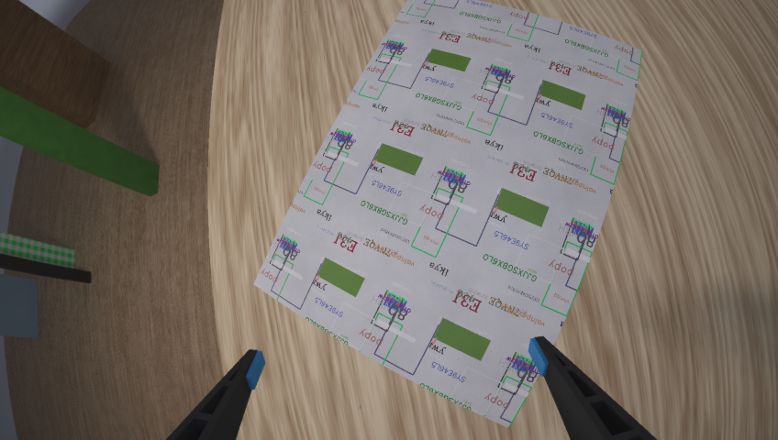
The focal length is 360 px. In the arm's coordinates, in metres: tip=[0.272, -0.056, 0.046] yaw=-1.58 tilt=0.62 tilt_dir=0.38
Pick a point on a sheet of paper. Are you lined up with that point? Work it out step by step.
Sheet of paper: pixel (460, 197)
Where the gripper would land if lowered vertically: (435, 335)
Offset right in the image: about 0.022 m
Offset up in the image: about 0.088 m
Image right, in the arm's axes = (cos(yaw), sin(yaw)) = (cos(-1.58), sin(-1.58)) = (-0.009, -1.000)
Image up, in the arm's axes = (-sin(yaw), cos(yaw)) = (1.000, -0.009)
Move = offset right * image right + offset up * image up = 0.022 * (-0.009, -1.000) + 0.088 * (1.000, -0.009) = (0.088, -0.023) m
Goal = tip + move = (0.272, -0.056) + (0.088, -0.023) = (0.360, -0.079) m
Distance to move = sqrt(0.088^2 + (-0.023)^2) = 0.091 m
Lined up (within 0.02 m)? 0.091 >= 0.02, so no
